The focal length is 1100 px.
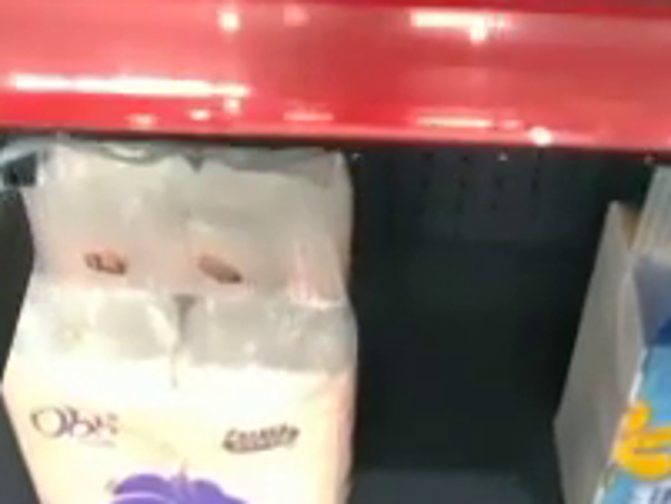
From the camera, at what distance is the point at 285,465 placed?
504 millimetres

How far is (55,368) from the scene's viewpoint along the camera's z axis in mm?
482

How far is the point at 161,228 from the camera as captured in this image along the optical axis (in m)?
0.48

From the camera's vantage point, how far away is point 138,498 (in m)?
0.53

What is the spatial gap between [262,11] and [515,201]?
47.8 cm

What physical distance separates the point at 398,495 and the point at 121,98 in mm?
411

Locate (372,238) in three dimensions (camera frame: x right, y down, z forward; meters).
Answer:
(0.027, -0.008, 0.768)

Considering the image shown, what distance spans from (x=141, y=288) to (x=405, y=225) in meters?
0.31

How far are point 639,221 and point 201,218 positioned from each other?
7.65 inches

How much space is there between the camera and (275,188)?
487 mm

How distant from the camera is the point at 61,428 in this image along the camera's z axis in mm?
502

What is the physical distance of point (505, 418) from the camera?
683 mm

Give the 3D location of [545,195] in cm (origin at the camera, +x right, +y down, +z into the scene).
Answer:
(14.2, -3.7, 73.8)

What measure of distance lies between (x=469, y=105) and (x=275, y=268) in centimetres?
20.2

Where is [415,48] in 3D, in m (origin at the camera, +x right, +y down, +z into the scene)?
(0.021, -0.053, 0.288)

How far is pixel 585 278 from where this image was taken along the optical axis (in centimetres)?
75.7

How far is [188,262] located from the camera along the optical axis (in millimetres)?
480

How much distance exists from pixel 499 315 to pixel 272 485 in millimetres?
268
